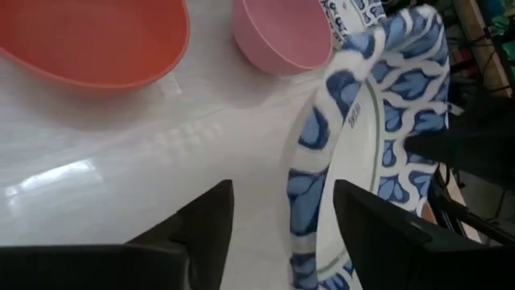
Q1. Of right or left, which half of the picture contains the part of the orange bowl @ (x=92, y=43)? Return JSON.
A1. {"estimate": "left"}

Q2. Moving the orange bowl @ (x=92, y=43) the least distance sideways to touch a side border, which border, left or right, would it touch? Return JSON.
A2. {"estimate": "left"}

